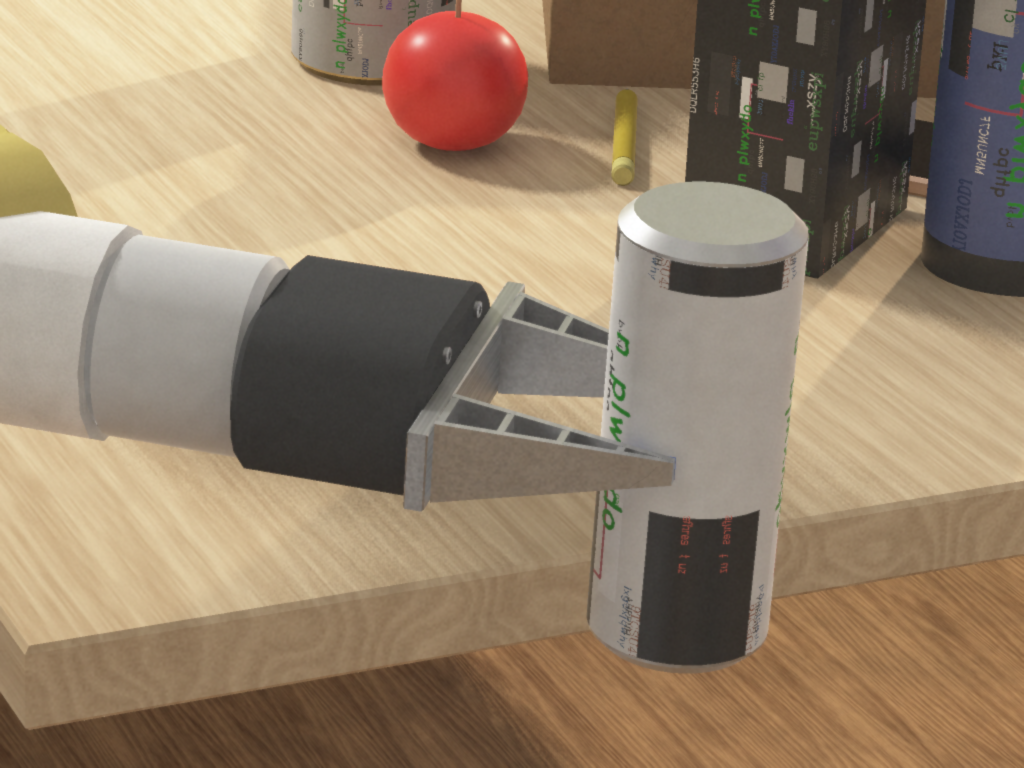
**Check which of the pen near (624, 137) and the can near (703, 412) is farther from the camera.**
The pen.

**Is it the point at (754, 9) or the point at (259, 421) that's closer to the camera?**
The point at (259, 421).

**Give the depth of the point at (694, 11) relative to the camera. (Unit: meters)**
1.68 metres.

